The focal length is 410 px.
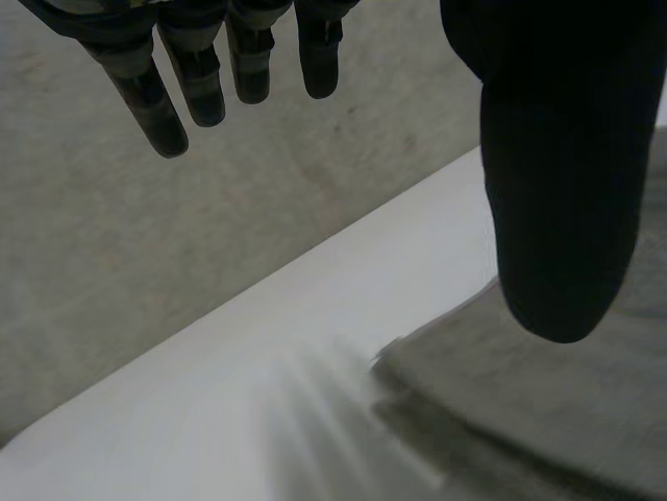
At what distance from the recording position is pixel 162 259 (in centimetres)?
61.3

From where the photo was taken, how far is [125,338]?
0.611 metres

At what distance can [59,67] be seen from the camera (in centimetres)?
53.2

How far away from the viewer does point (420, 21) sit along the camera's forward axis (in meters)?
0.701

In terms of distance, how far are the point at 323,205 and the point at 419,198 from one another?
0.519ft

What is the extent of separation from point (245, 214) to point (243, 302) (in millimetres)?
138

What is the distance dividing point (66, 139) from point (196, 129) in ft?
0.557

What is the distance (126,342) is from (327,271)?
325 millimetres

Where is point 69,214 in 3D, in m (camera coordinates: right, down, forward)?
(-0.367, -0.055, 0.561)

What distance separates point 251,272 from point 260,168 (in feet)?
0.548

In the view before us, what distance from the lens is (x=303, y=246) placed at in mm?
687

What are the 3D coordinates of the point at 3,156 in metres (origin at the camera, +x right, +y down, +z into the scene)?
(-0.428, -0.127, 0.525)

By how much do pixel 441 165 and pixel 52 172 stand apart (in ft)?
2.027

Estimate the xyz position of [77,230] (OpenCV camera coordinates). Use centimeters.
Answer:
(-35.9, -3.3, 56.8)

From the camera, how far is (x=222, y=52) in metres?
0.596

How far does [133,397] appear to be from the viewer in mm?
500

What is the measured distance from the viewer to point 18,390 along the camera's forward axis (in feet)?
1.871

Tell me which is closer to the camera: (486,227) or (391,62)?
(486,227)

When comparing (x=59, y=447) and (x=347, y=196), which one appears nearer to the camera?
(x=59, y=447)

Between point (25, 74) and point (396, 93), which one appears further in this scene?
point (396, 93)

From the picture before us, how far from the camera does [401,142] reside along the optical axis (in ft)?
2.374
